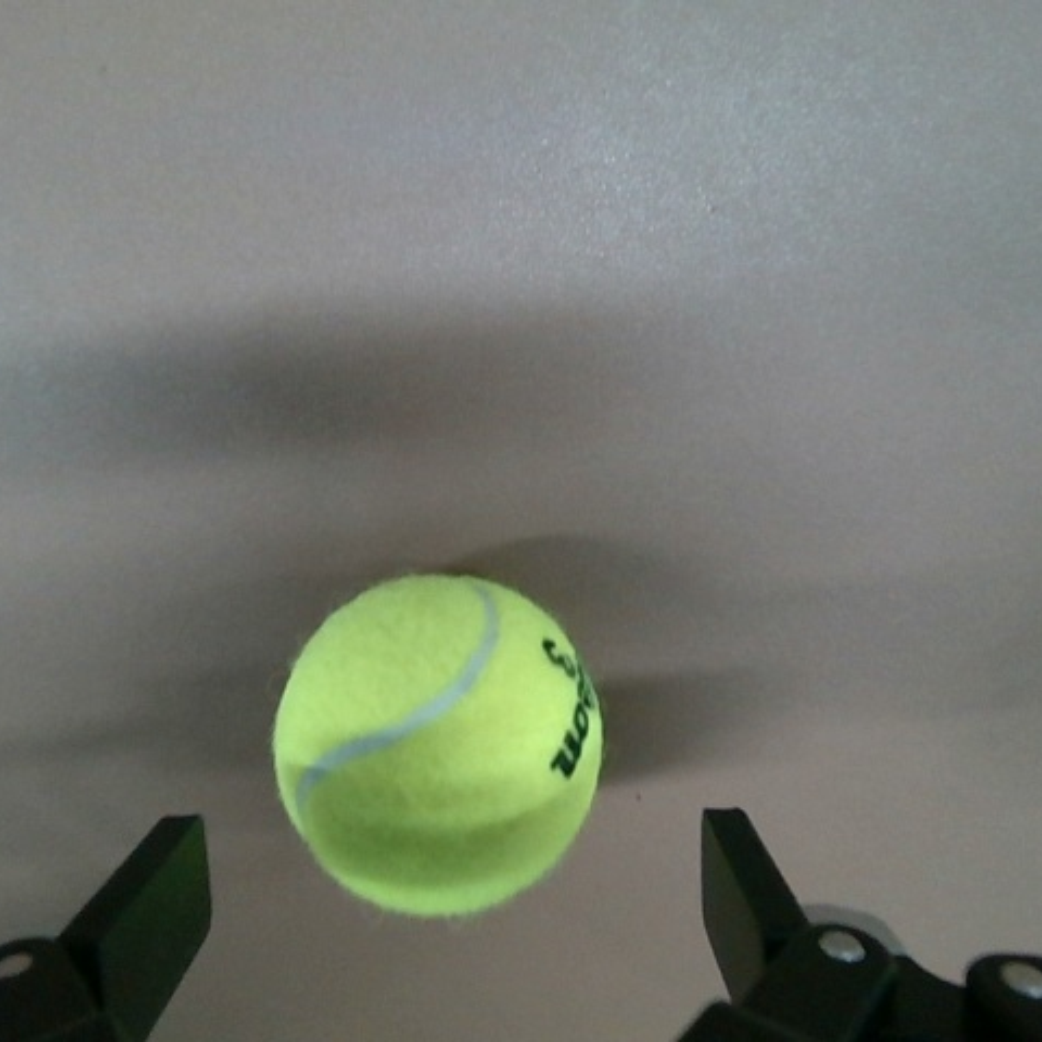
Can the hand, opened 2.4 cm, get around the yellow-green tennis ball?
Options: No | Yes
No
